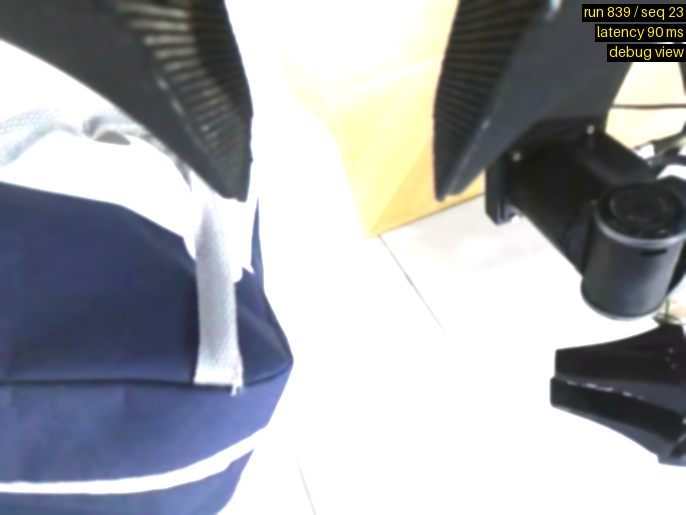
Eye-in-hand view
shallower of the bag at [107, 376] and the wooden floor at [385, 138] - the bag
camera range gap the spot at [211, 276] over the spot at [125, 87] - 6.6 in
